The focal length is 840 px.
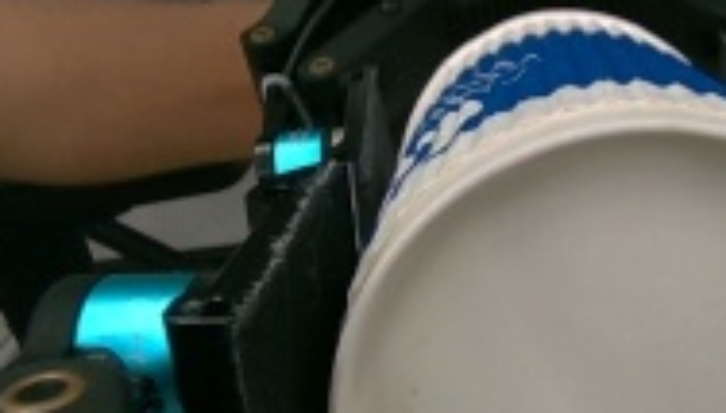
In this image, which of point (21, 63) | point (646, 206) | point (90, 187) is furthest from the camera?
point (90, 187)

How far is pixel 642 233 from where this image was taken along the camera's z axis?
69 millimetres

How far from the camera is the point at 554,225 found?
71mm

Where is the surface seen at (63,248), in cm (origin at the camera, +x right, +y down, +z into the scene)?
(-15.5, 2.4, 49.3)

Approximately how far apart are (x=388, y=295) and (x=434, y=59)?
4.70 inches

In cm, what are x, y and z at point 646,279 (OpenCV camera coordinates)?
(2.5, 0.6, 7.1)

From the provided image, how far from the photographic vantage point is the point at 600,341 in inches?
2.90

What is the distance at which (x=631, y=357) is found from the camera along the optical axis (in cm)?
7.3

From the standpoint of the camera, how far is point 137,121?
41.1cm

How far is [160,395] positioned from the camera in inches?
3.30

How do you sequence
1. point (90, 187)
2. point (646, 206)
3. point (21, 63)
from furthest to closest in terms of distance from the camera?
1. point (90, 187)
2. point (21, 63)
3. point (646, 206)

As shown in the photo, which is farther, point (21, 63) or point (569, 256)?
point (21, 63)

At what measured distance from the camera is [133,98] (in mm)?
406

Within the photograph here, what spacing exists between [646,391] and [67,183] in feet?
1.320

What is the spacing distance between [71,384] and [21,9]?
0.374 meters

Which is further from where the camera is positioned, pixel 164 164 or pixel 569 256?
pixel 164 164

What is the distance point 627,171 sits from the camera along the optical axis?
68mm

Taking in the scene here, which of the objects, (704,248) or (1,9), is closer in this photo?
(704,248)

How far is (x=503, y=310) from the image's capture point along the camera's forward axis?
75mm

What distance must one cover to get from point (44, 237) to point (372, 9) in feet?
1.102

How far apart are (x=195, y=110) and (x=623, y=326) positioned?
35.3 centimetres

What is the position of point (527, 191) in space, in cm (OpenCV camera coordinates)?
(1.4, -0.1, 7.0)
